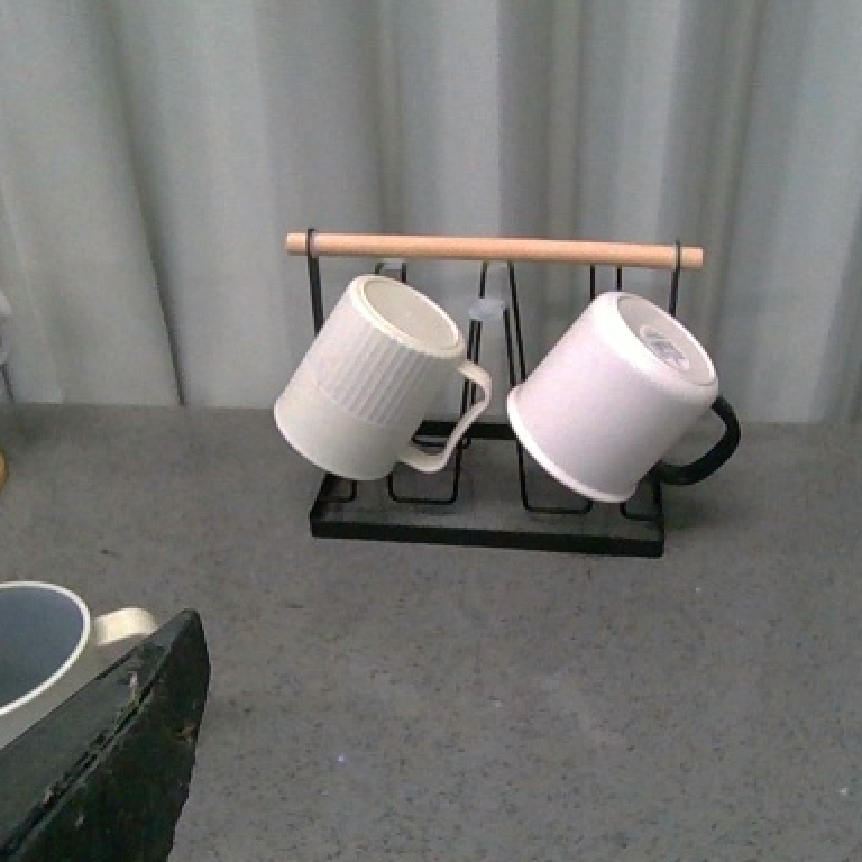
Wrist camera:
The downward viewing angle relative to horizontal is 30°.
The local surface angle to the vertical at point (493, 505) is 90°.
